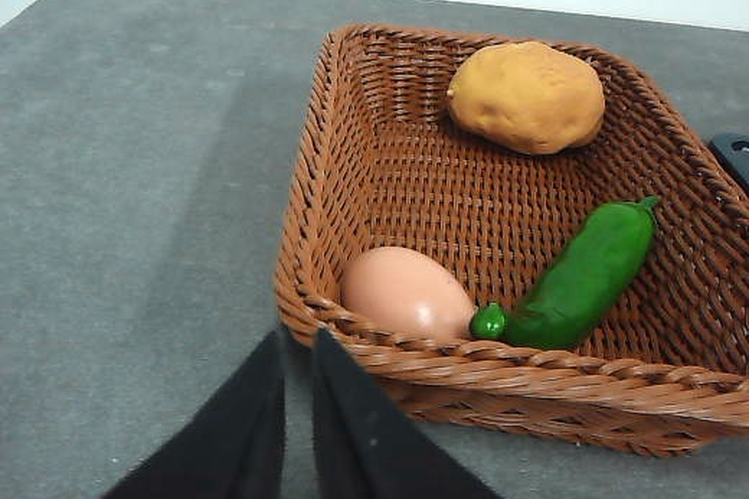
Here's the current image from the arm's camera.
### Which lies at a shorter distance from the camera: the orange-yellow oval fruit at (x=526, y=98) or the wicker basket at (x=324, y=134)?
the wicker basket

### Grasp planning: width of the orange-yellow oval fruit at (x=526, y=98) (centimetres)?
6.2 cm

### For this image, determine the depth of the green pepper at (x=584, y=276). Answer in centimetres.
26.9 cm

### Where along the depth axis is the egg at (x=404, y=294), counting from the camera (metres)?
0.239 m

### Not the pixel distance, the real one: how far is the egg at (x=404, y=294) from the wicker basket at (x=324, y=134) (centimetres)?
9.5 cm

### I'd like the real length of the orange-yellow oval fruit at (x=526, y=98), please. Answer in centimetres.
9.0 cm

